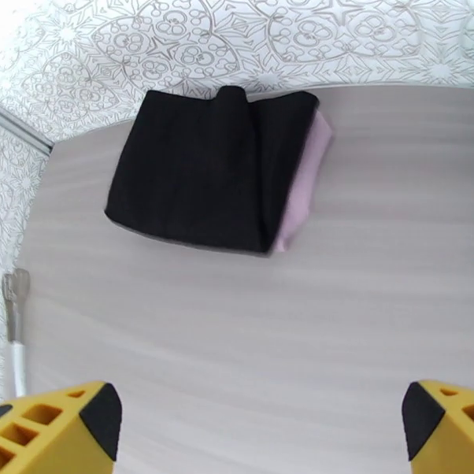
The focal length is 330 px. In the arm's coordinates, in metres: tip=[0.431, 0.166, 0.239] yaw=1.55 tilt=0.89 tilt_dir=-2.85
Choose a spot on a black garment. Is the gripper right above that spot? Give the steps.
Black garment: pixel (206, 168)
Where the gripper would land: (357, 372)
Gap right in the image ~ -0.129 m
Gap up in the image ~ 0.208 m
Image right, in the arm's axes = (cos(yaw), sin(yaw)) = (cos(1.55), sin(1.55)) = (0.021, 1.000)
Image up, in the arm's axes = (-sin(yaw), cos(yaw)) = (-1.000, 0.021)
Move = gap right * image right + gap up * image up = -0.129 * (0.021, 1.000) + 0.208 * (-1.000, 0.021) = (-0.211, -0.125) m
Goal = tip + move = (0.431, 0.166) + (-0.211, -0.125) = (0.220, 0.041) m
Distance to move = sqrt((-0.211)**2 + (-0.125)**2) = 0.245 m
Lined up (within 0.02 m)? 0.245 >= 0.02, so no
